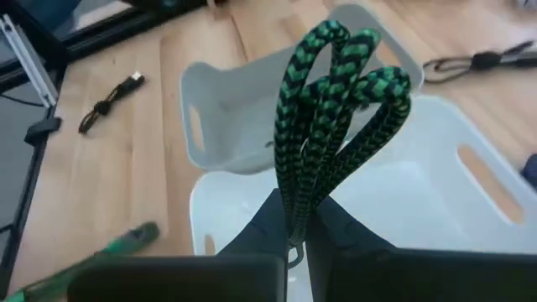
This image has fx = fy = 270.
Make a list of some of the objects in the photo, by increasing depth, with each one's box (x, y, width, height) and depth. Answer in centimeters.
- dark blue object: [521, 154, 16, 35], 21.5 cm
- white plastic bin: [190, 96, 347, 206], 23.3 cm
- green marker: [3, 222, 156, 80], 26.7 cm
- black usb cable: [423, 41, 114, 43], 29.4 cm
- white plastic bin: [180, 4, 244, 170], 33.3 cm
- black usb cable: [78, 71, 67, 63], 40.6 cm

